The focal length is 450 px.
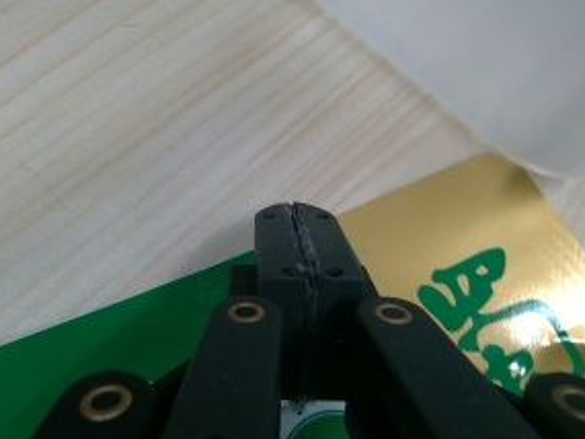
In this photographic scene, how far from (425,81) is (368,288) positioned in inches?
3.00

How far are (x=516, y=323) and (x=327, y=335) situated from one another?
0.066 meters

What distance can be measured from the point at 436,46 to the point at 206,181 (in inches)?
2.83

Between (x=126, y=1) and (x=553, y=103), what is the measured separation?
0.128 m

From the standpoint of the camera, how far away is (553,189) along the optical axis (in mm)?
137

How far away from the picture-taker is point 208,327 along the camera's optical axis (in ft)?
0.220

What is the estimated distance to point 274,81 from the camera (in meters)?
0.137

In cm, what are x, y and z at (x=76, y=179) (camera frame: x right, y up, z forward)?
(-5.8, 1.1, 11.5)

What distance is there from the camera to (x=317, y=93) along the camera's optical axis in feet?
0.450

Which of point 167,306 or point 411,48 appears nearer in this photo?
point 167,306

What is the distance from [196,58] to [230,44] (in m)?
0.012

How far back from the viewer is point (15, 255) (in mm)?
106

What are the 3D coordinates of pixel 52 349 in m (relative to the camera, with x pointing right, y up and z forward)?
(-0.056, -0.030, 0.099)

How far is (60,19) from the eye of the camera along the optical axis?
13.4cm

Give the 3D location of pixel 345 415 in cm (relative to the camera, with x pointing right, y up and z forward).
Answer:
(0.9, -3.4, 7.8)

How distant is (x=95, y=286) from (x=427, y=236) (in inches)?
3.45

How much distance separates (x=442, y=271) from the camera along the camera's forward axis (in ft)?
0.398

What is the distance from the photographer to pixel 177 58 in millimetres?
134

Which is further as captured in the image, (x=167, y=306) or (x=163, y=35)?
(x=163, y=35)

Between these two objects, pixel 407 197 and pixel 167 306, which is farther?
pixel 407 197

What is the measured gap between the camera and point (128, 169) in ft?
0.389
